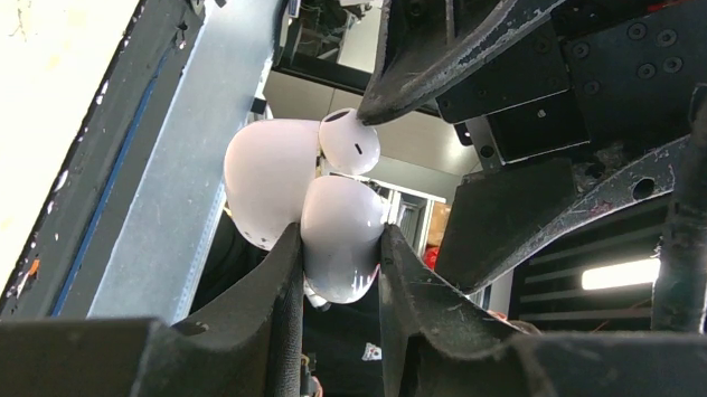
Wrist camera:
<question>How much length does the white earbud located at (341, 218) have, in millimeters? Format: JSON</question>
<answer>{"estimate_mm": 32}</answer>
